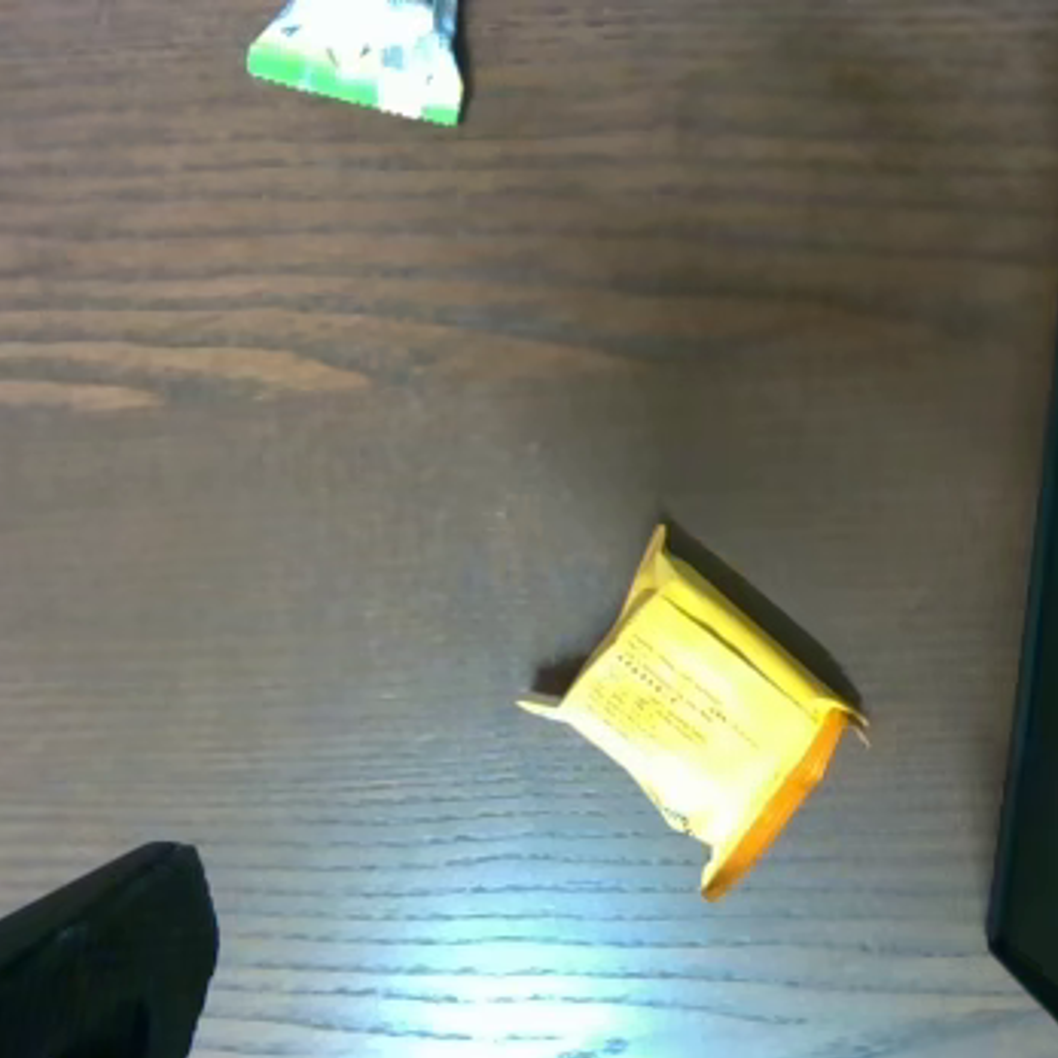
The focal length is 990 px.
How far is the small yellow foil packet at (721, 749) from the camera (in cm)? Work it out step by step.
Real size ≈ 6.3 cm
Edges: (605, 638), (791, 815)
Size in the image = sqrt((791 - 605)^2 + (815 - 638)^2) = 257 px
Distance from the camera = focal length * real size / size in the image = 990 * 6.3 / 257 = 24.3 cm
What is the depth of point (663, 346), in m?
0.28
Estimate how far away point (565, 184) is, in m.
0.28
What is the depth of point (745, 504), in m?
0.27
